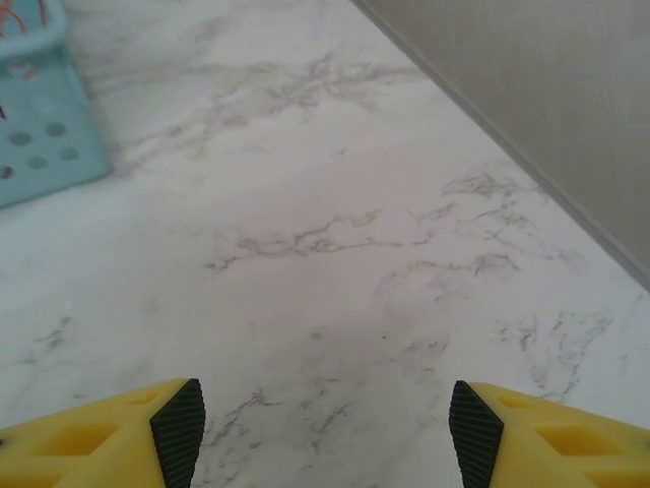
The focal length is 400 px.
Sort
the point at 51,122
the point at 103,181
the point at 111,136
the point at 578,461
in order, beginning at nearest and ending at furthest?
the point at 578,461
the point at 51,122
the point at 103,181
the point at 111,136

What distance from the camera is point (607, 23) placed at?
0.24m

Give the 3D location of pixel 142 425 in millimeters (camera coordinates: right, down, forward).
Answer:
(-32, 31, 69)

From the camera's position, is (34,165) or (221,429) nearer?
(221,429)

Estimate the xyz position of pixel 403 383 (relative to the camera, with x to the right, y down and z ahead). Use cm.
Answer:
(3.3, 5.8, 17.1)

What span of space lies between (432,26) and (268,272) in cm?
31.0

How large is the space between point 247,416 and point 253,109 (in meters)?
0.19

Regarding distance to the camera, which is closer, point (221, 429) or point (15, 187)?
point (221, 429)

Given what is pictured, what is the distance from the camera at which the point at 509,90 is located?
1.045 ft

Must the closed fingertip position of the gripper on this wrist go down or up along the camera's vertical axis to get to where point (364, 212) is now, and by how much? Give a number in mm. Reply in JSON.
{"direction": "up", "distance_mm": 54}

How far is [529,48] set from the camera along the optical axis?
0.29 meters

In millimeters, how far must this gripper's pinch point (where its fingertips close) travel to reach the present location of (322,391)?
77

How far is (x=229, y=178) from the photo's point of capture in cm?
23.0

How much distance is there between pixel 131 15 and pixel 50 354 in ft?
0.94

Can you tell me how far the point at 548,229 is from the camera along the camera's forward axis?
22.7 cm

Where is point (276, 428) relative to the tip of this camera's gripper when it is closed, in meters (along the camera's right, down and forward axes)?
(-0.019, 0.036, 0.063)

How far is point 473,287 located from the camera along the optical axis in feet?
0.66

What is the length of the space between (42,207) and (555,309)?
267mm

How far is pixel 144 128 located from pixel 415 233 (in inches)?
7.00

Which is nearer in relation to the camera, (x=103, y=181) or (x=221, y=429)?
(x=221, y=429)

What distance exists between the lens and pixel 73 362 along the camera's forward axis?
0.17 m

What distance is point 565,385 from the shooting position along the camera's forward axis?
6.89 inches

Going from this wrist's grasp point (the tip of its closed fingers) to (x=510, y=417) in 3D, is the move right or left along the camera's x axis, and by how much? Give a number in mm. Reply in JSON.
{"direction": "right", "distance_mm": 33}

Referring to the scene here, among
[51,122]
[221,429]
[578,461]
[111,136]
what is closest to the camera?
[578,461]

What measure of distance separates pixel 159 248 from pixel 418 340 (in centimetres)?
13.3

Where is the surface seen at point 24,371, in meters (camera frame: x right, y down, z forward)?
(-0.122, 0.051, 0.161)

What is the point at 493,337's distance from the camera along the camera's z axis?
18.6 cm
